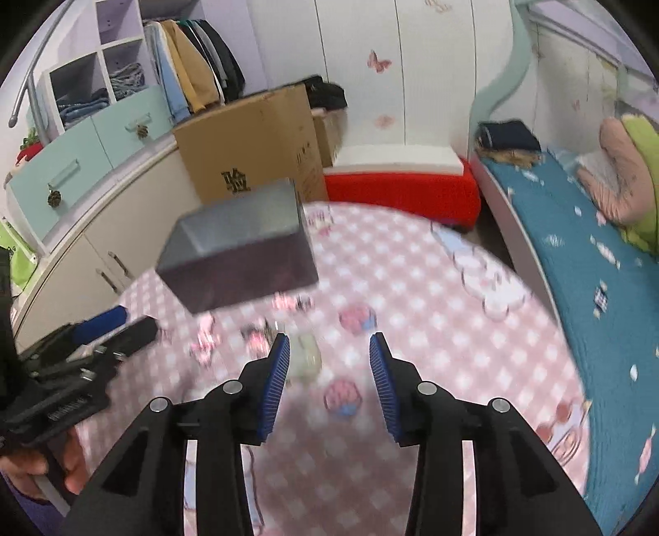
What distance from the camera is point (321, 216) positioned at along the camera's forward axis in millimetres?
315

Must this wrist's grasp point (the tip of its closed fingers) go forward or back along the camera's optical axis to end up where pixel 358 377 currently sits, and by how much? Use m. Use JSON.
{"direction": "forward", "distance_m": 0.045}

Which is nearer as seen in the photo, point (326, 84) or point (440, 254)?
point (440, 254)

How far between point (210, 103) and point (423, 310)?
3.942 feet

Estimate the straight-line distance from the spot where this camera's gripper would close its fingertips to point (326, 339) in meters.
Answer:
0.072

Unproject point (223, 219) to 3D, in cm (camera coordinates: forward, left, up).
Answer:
(26.8, 12.2, 6.5)

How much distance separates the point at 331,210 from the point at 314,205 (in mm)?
30

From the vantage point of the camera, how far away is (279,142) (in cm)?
70.6

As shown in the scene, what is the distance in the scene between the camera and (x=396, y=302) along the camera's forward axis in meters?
0.212

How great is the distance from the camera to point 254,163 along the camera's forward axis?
777 millimetres

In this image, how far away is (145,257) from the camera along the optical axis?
2.343 feet

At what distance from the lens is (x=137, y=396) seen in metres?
0.179

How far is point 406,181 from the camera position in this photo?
1091 millimetres

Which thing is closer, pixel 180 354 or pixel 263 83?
pixel 180 354

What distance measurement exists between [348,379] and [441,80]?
1.451 m

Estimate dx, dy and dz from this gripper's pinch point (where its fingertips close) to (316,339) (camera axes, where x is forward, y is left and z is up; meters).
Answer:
(0.072, 0.013, -0.014)

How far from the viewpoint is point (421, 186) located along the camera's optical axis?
109.6cm

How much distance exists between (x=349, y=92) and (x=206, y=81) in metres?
0.741

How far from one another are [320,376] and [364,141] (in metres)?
1.437

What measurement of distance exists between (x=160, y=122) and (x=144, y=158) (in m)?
0.172

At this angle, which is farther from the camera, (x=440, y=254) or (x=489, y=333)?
(x=440, y=254)

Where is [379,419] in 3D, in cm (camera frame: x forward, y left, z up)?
(15.0, -3.3, -9.6)

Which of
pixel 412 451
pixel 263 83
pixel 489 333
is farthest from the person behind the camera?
pixel 263 83

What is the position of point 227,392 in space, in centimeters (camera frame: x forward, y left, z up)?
(7.2, 3.4, -3.8)

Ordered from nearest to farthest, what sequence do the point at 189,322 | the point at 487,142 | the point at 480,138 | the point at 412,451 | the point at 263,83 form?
1. the point at 412,451
2. the point at 189,322
3. the point at 487,142
4. the point at 480,138
5. the point at 263,83

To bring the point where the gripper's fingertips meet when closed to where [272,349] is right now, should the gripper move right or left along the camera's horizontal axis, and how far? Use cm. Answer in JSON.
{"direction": "left", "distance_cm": 2.6}

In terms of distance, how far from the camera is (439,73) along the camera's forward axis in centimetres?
91.2
